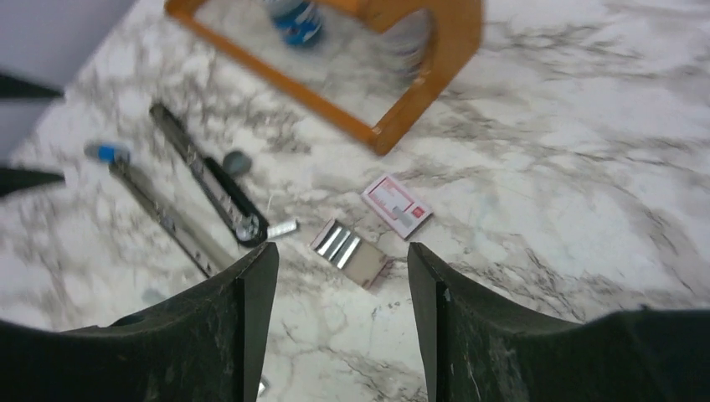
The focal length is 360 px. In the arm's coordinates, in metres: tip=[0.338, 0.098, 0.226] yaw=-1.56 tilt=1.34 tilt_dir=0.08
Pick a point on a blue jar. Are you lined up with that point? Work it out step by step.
Blue jar: at (289, 17)
Where the gripper would land, going straight down: (419, 320)
Error right in the picture ≈ -0.125 m
Error up in the picture ≈ 0.368 m
Picture right, in the arm's axes = (cos(yaw), sin(yaw)) = (cos(-1.56), sin(-1.56)) = (0.011, -1.000)
Picture up, in the arm's axes = (-sin(yaw), cos(yaw)) = (1.000, 0.011)
Move = error right · picture right + error up · picture up = -0.125 · (0.011, -1.000) + 0.368 · (1.000, 0.011) = (0.367, 0.129) m
Target = tip + move = (0.338, 0.098) + (0.367, 0.129) = (0.705, 0.227) m
Length of the move = √(0.367² + 0.129²) = 0.389 m
Lined up (within 0.02 m)? 0.389 ≥ 0.02, so no
